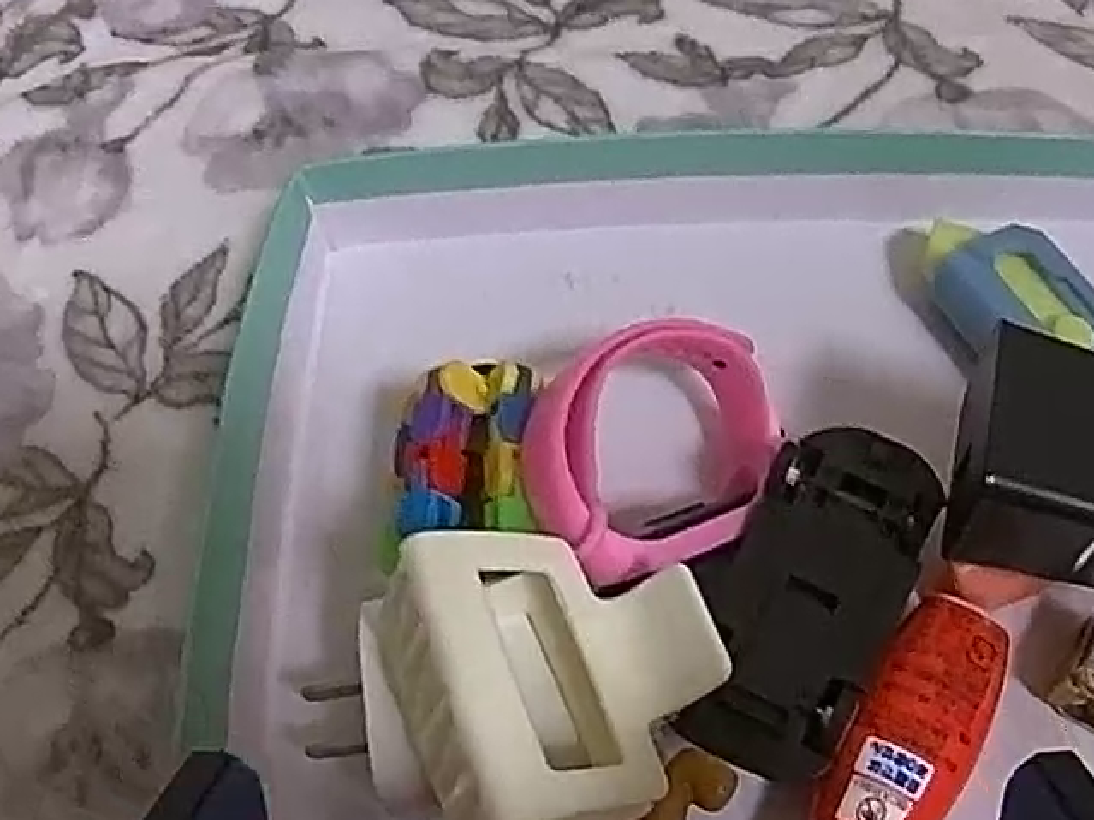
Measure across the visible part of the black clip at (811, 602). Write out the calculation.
Actual span ≈ 3.7 cm
Opposite edges: (714, 551), (885, 641)
Span in pixels = √((885 − 714)² + (641 − 551)²) = 193 px
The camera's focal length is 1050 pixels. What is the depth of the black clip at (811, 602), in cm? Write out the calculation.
Distance from the camera = focal length × actual span / span in pixels = 1050 × 3.7 / 193 = 20.1 cm
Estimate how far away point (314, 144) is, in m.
0.295
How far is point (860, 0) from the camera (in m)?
0.323
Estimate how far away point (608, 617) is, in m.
0.178
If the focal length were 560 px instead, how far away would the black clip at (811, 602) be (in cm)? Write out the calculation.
Distance from the camera = focal length × actual span / span in pixels = 560 × 3.7 / 193 = 10.7 cm
